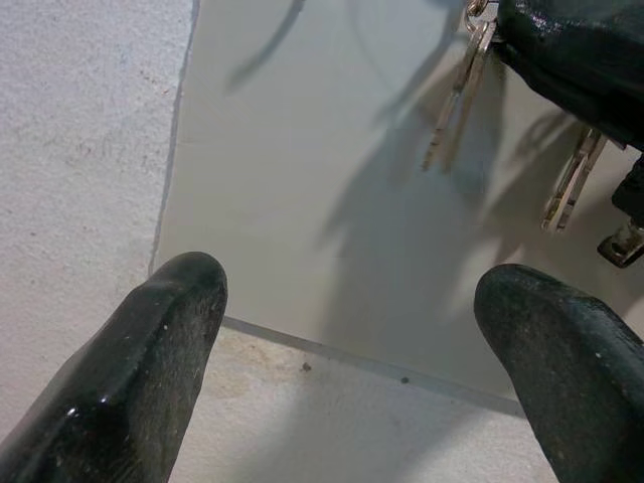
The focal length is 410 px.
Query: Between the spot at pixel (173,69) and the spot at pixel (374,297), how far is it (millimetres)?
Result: 146 millimeters
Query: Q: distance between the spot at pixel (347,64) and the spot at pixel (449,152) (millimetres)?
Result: 60 millimeters
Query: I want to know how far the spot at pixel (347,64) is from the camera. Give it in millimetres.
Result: 177 millimeters
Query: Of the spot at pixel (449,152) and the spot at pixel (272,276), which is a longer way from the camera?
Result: The spot at pixel (272,276)
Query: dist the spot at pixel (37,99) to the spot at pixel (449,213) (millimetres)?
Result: 208 millimeters
